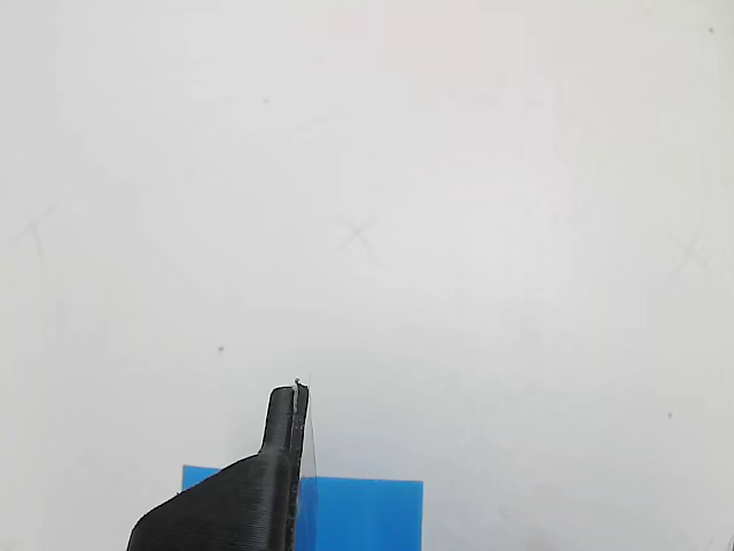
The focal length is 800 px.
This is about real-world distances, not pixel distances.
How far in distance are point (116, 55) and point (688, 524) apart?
246 millimetres

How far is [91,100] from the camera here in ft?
0.823

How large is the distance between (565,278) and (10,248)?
176mm

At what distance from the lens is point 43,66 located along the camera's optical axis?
25.6 cm

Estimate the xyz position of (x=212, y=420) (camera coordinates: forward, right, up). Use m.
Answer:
(0.212, -0.049, -0.039)

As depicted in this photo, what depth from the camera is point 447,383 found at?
0.219 m

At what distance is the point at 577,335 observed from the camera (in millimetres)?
226

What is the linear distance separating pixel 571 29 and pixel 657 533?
179 mm

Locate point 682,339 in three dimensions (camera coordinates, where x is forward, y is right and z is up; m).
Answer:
(0.228, 0.091, -0.019)

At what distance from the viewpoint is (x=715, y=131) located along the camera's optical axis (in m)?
0.259

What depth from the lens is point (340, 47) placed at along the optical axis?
262 mm

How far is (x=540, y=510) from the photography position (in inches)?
8.11

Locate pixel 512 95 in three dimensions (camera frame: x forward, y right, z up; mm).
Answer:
(258, 42, 62)

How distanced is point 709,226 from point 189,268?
0.167m

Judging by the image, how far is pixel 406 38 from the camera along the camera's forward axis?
265 mm

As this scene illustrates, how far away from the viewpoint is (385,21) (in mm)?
268

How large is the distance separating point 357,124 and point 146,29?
90 mm
